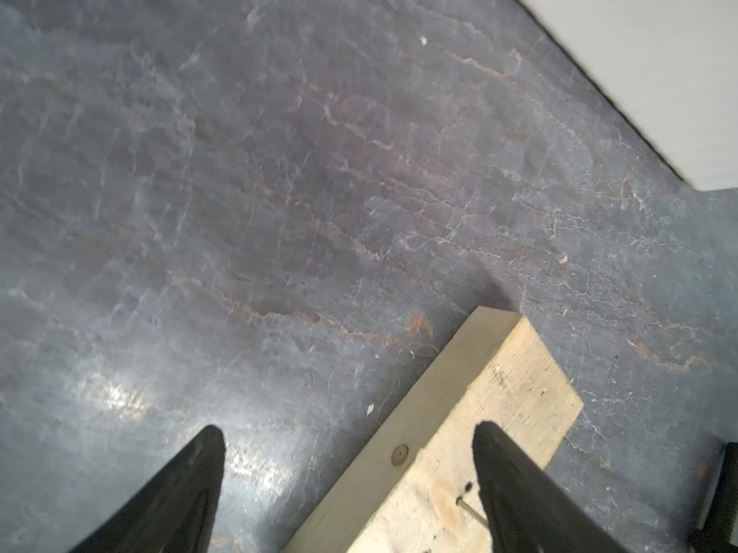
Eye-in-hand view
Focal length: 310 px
camera to pixel (712,204) distance pls
Give it in millimetres. No need to be exact.
Answer:
342
Which is the far one, pixel (123,24) or pixel (625,33)?
Answer:
pixel (625,33)
Do you think pixel (437,79) or pixel (630,384) is closer to the camera?
Answer:
pixel (437,79)
How far is pixel (688,372) from me, looking through this camera, in millimetres? No need to be exact.
Answer:
335
Is pixel (368,28) less than 330 millimeters out from the lens? Return a boolean.
Answer:
true
how far is pixel (123,24) from pixel (630,384) in real life
Give it in millimetres. No need to be exact.
Answer:
436
